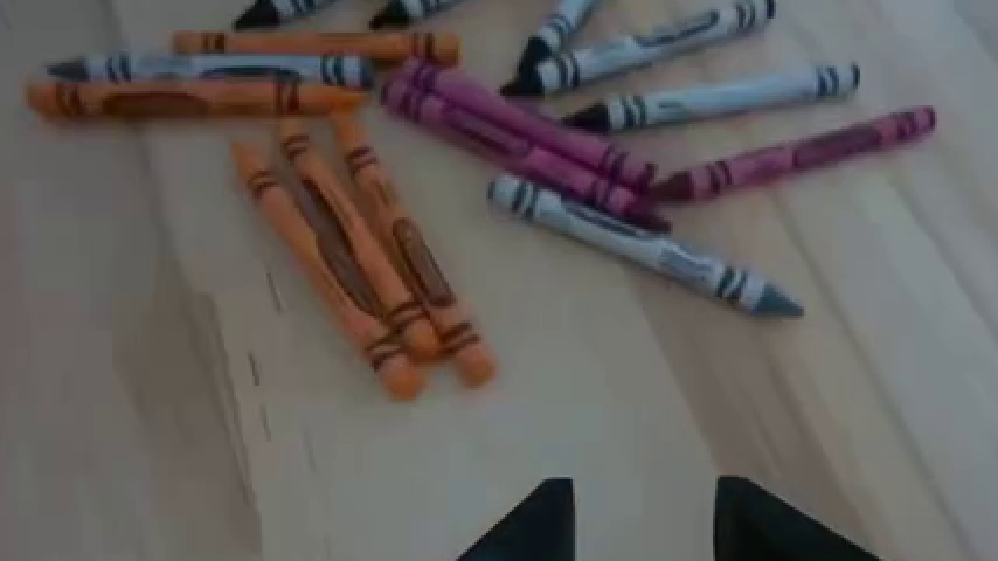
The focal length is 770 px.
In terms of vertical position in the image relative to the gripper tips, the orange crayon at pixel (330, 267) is further up.
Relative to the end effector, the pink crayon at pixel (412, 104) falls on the left.
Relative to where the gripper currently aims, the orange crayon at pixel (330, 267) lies 7.3 centimeters left and 1.3 centimeters up.
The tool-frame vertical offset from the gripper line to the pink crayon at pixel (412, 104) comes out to 5.3 centimeters up.
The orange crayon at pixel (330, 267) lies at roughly 19.9 centimeters from the camera.
